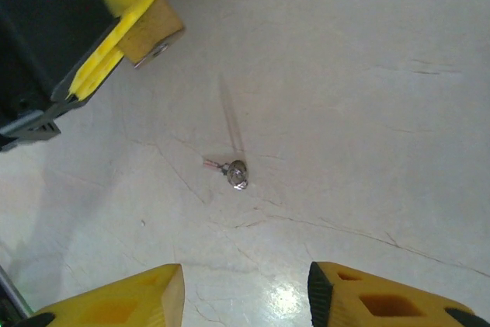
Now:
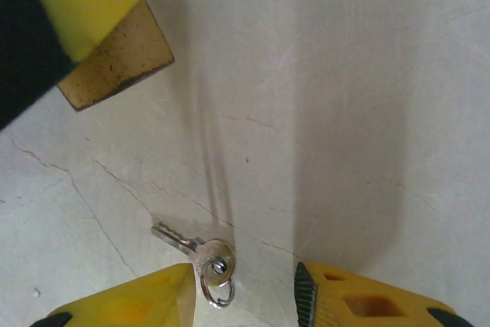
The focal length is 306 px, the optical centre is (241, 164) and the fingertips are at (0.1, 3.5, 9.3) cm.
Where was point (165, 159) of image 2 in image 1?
[207, 124]
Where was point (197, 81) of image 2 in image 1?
[219, 78]
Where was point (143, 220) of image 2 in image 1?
[198, 161]
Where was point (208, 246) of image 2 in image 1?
[232, 163]
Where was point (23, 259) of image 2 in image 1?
[134, 204]
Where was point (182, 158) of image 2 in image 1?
[215, 122]
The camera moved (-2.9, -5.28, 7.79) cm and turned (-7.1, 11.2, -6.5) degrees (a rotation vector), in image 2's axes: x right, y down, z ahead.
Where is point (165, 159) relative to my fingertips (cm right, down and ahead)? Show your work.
In image 1: (207, 124)
Lens distortion: small
Without the rotation = (207, 124) rotated by (7.1, -11.2, 6.5) degrees = (150, 75)
Parallax in y = 75 - 159 = -84 px
Pixels from centre = 75 - 164 = -89 px
Depth = (focal length * move down - pixels from centre * move ahead) / parallax = (306 * (-5.28) - (-89) * 7.79) / (-84) = (-1615.68 - (-693.31)) / (-84) = -922.37 / (-84) = 11.0 cm
Right of the camera = (x - centre x) * depth / focal length = (165 - 241) * 11.0 / 306 = -2.7 cm
Down from the camera = (y - centre y) * depth / focal length = (159 - 164) * 11.0 / 306 = -0.2 cm
From the fingertips = (right, down, depth) - fingertips = (-2.7, -0.2, 11.0) - (0.1, 3.5, 9.3) = (-2.8, -3.7, 1.7) cm
Would the fingertips close on that exact spot? no
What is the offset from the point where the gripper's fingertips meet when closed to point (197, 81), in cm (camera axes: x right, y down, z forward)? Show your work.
In image 1: (219, 78)
Lens distortion: small
Without the rotation = (219, 78) rotated by (7.1, -11.2, 6.5) degrees = (168, 26)
Parallax in y = 26 - 81 = -55 px
Pixels from centre = 26 - 164 = -138 px
Depth = (focal length * move down - pixels from centre * move ahead) / parallax = (306 * (-5.28) - (-138) * 7.79) / (-55) = (-1615.68 - (-1075.02)) / (-55) = -540.66 / (-55) = 9.8 cm
Right of the camera = (x - centre x) * depth / focal length = (197 - 241) * 9.8 / 306 = -1.4 cm
Down from the camera = (y - centre y) * depth / focal length = (81 - 164) * 9.8 / 306 = -2.7 cm
From the fingertips = (right, down, depth) - fingertips = (-1.4, -2.7, 9.8) - (0.1, 3.5, 9.3) = (-1.5, -6.2, 0.5) cm
Would the fingertips close on that exact spot? no
